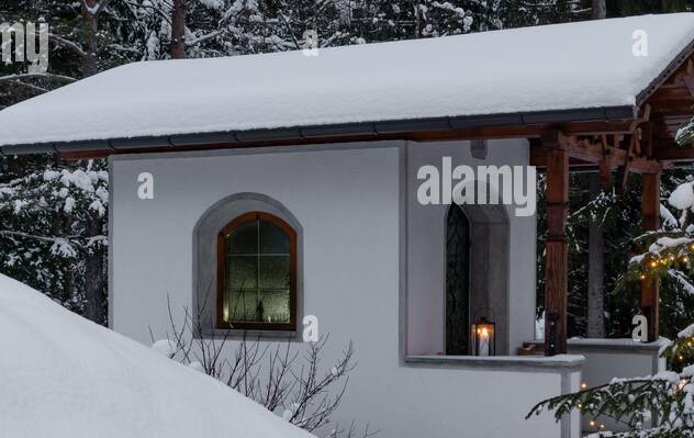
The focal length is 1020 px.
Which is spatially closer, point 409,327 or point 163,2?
point 409,327

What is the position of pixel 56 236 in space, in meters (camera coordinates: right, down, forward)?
(-4.91, 0.31, 18.22)

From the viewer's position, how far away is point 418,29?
77.2 feet

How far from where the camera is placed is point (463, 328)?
11.6 meters

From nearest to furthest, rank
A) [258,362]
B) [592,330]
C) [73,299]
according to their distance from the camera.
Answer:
1. [258,362]
2. [592,330]
3. [73,299]

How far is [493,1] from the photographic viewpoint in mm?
20659

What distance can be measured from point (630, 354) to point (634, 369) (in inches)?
7.0

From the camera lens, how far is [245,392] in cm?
960

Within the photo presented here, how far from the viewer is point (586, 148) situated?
1028cm

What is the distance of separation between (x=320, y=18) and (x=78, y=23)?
873cm

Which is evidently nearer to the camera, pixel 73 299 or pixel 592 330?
pixel 592 330

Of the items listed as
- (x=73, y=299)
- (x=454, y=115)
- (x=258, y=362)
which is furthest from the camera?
(x=73, y=299)

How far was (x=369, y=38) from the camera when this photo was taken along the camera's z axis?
25.0 meters

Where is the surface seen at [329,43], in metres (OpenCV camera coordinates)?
(-0.36, -4.02, 23.66)

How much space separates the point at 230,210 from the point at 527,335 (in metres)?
3.83

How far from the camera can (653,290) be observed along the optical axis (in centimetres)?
1151

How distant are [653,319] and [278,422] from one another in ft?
27.0

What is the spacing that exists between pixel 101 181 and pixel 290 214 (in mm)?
7198

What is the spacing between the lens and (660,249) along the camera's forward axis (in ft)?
19.1

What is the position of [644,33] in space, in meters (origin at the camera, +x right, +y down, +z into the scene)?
(2.77, -1.74, 9.31)

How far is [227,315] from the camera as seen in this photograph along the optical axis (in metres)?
10.9

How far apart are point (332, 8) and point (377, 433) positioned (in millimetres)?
17462

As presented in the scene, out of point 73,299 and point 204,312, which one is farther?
point 73,299
